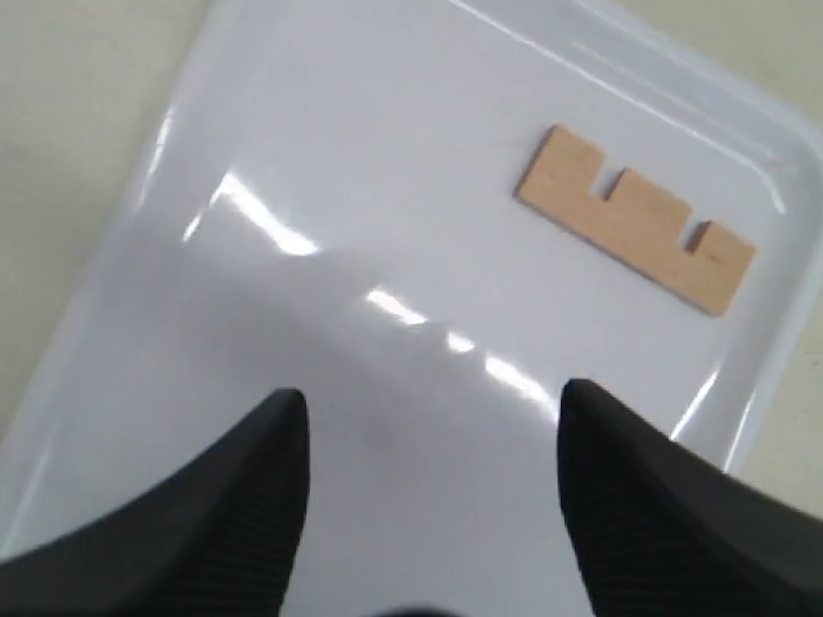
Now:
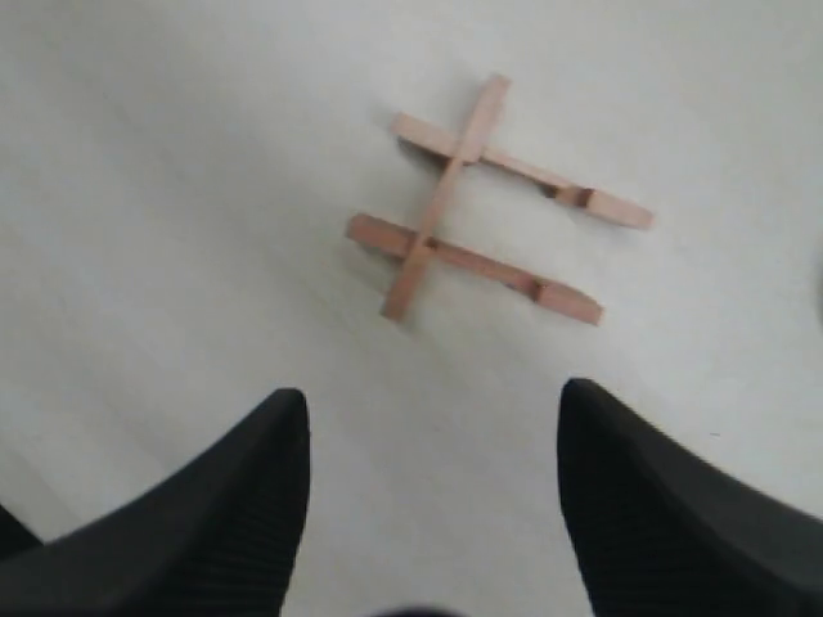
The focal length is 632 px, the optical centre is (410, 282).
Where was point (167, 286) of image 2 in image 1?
out of view
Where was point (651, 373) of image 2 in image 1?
out of view
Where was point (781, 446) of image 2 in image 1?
out of view
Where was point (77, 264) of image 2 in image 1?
out of view
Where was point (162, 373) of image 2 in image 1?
out of view
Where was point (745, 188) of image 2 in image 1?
out of view
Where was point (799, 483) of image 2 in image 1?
out of view
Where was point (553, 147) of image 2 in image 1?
out of view
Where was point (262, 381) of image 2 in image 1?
out of view
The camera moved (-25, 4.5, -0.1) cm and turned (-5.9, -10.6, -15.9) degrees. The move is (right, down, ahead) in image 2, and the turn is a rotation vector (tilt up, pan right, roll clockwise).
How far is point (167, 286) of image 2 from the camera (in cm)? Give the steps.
In image 1: out of view, so can't triangulate
Depth ≈ 20.4 cm
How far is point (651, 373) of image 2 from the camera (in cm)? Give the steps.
In image 1: out of view, so can't triangulate
Depth ≈ 20.4 cm
